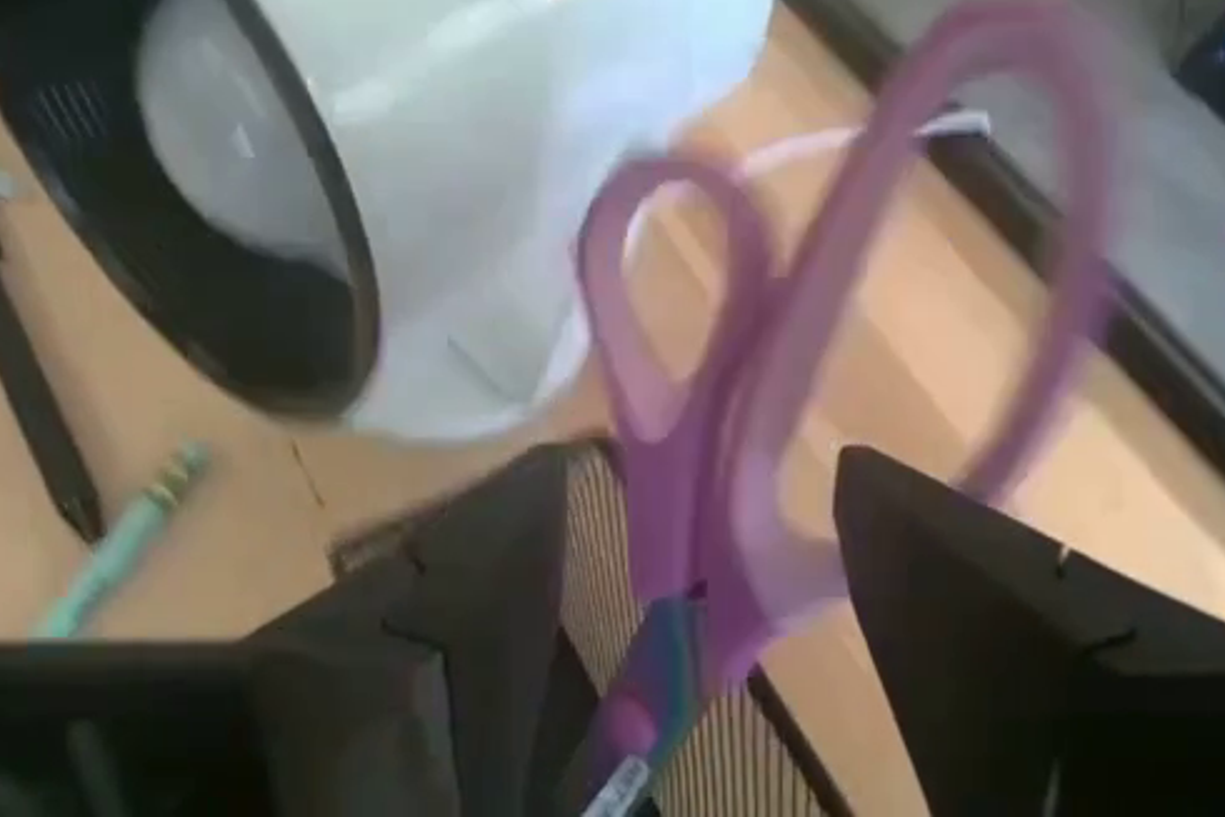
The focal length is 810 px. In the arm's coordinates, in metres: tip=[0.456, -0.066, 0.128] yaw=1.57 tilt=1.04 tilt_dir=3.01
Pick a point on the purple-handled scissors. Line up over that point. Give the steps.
Purple-handled scissors: pixel (791, 356)
Spot straight below the gripper: (664, 565)
Error right in the image ≈ 0.010 m
Error up in the image ≈ 0.018 m
Image right, in the arm's axes = (cos(yaw), sin(yaw)) = (cos(1.57), sin(1.57)) = (0.001, 1.000)
Image up, in the arm's axes = (-sin(yaw), cos(yaw)) = (-1.000, 0.001)
Move = error right * image right + error up * image up = 0.010 * (0.001, 1.000) + 0.018 * (-1.000, 0.001) = (-0.018, 0.010) m
New position = tip + move = (0.456, -0.066) + (-0.018, 0.010) = (0.438, -0.056) m
Distance to move = sqrt((-0.018)^2 + 0.010^2) = 0.021 m
Lined up before the move (within 0.02 m)? 0.021 >= 0.02, so no
